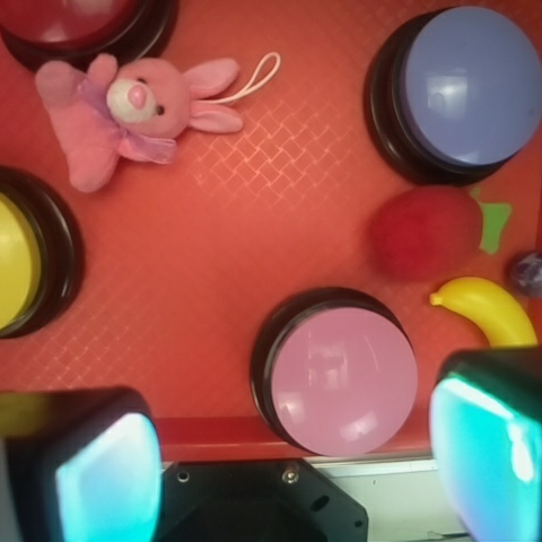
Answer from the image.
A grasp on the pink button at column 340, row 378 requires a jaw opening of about 8.0 centimetres.
